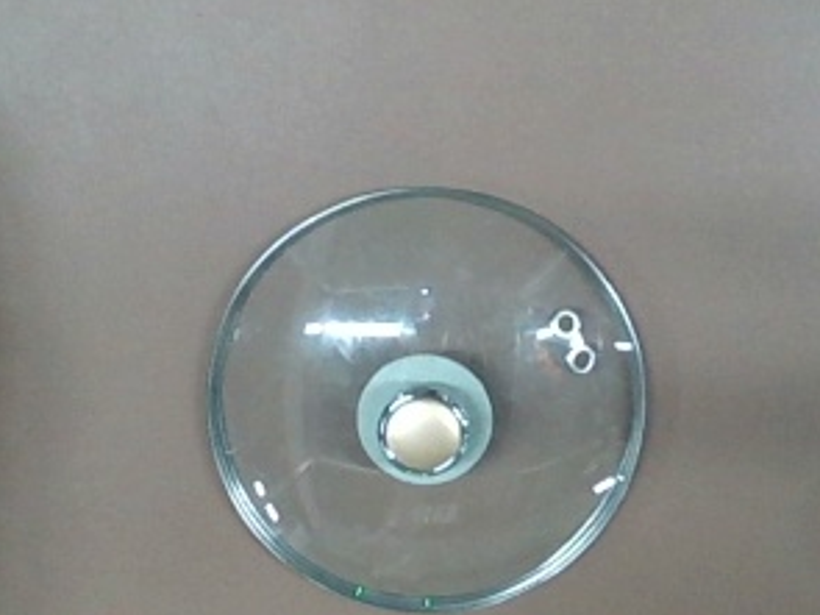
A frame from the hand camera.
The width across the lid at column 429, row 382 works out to 23.8 centimeters.
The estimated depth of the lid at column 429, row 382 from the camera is 54.8 centimeters.
